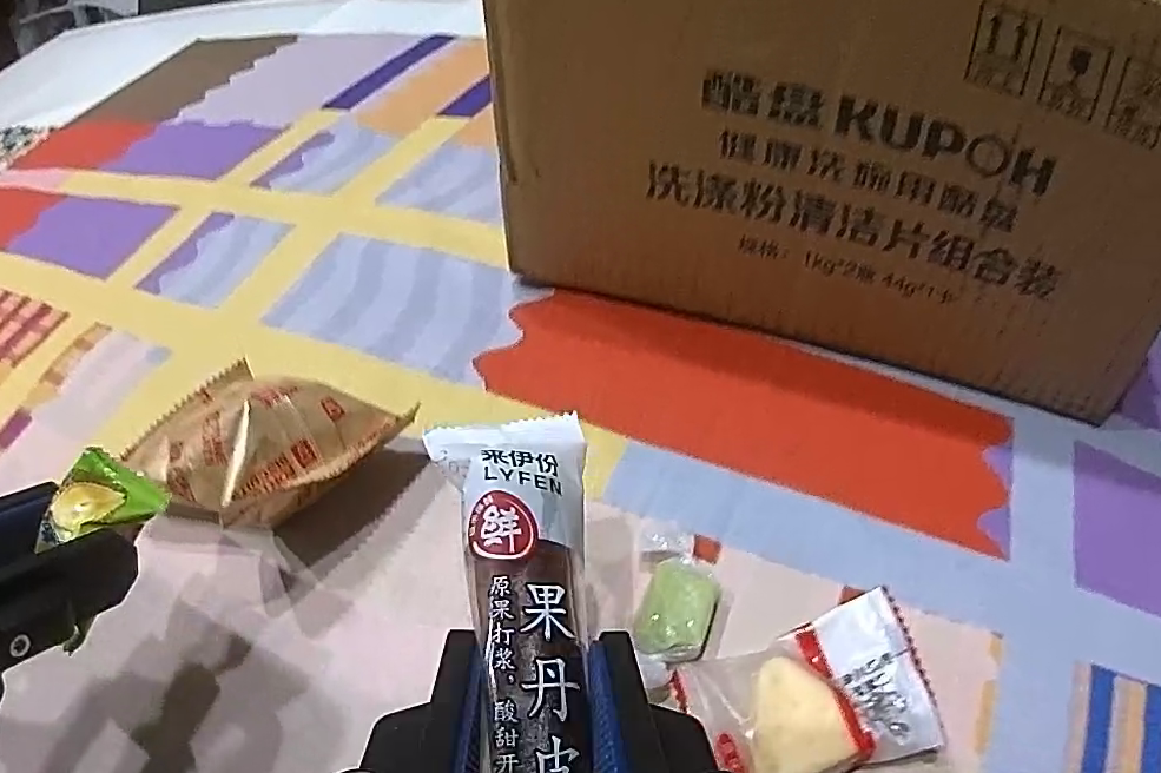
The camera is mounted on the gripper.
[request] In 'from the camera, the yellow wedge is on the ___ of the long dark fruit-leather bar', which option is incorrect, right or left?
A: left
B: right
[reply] A
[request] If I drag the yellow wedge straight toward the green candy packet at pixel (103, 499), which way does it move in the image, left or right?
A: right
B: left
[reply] B
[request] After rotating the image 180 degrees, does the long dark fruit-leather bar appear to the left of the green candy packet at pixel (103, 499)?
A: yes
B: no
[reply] A
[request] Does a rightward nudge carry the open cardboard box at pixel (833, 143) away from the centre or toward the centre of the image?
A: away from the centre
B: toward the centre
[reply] A
